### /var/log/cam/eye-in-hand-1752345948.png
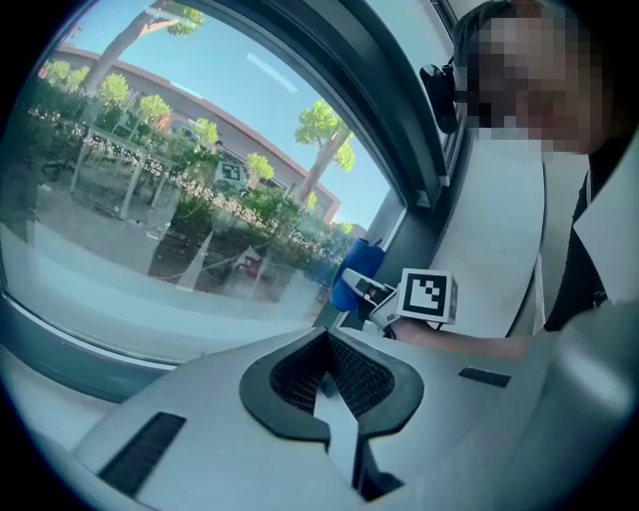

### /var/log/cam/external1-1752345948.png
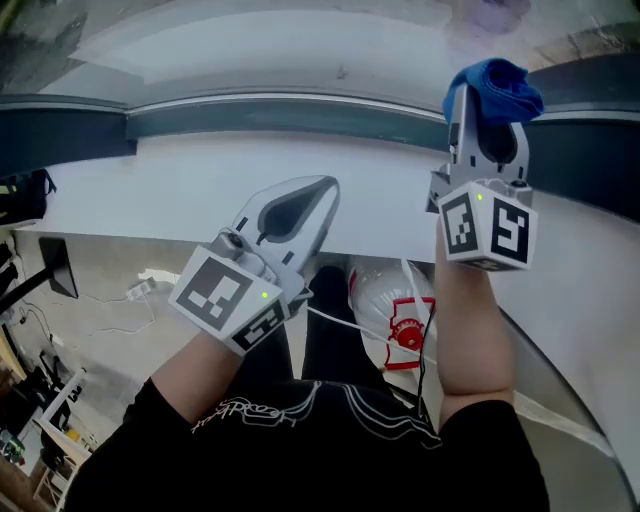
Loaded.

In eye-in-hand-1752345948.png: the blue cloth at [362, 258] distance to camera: 28 cm.
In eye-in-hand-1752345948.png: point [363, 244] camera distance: 28 cm.
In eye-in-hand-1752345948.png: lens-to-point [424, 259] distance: 36 cm.
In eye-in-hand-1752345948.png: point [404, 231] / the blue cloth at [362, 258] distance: 22 cm.
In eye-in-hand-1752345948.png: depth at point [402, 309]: 17 cm.
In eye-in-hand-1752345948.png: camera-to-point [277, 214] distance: 28 cm.
